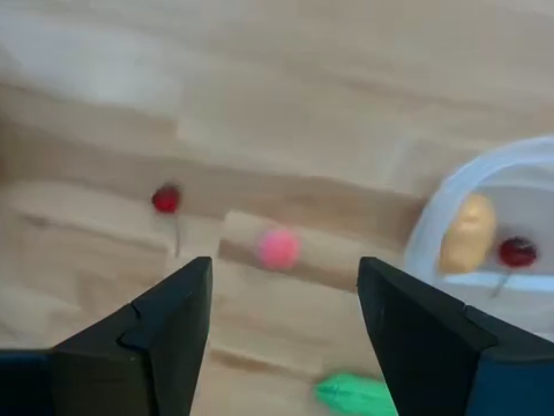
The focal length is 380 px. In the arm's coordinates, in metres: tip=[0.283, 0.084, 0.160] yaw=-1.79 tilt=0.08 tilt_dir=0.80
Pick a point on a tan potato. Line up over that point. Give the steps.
Tan potato: pixel (470, 235)
Spot straight below the gripper: (290, 166)
Error right in the picture ≈ 0.114 m
Error up in the picture ≈ -0.035 m
Picture right, in the arm's axes = (cos(yaw), sin(yaw)) = (cos(-1.79), sin(-1.79)) = (-0.217, -0.976)
Picture up, in the arm's axes = (-sin(yaw), cos(yaw)) = (0.976, -0.217)
Move = error right * picture right + error up * picture up = 0.114 * (-0.217, -0.976) + (-0.035) * (0.976, -0.217) = (-0.059, -0.104) m
Goal = tip + move = (0.283, 0.084) + (-0.059, -0.104) = (0.224, -0.020) m
Distance to move = sqrt((-0.059)^2 + (-0.104)^2) = 0.120 m
Lined up to begin with (within 0.02 m)? 0.120 >= 0.02, so no
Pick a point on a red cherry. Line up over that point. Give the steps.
Red cherry: pixel (516, 252)
Spot straight below the gripper: (290, 166)
Error right in the picture ≈ 0.162 m
Error up in the picture ≈ -0.057 m
Picture right, in the arm's axes = (cos(yaw), sin(yaw)) = (cos(-1.79), sin(-1.79)) = (-0.217, -0.976)
Picture up, in the arm's axes = (-sin(yaw), cos(yaw)) = (0.976, -0.217)
Move = error right * picture right + error up * picture up = 0.162 * (-0.217, -0.976) + (-0.057) * (0.976, -0.217) = (-0.091, -0.146) m
Goal = tip + move = (0.283, 0.084) + (-0.091, -0.146) = (0.192, -0.062) m
Distance to move = sqrt((-0.091)^2 + (-0.146)^2) = 0.172 m
Lined up to begin with (within 0.02 m)? 0.172 >= 0.02, so no
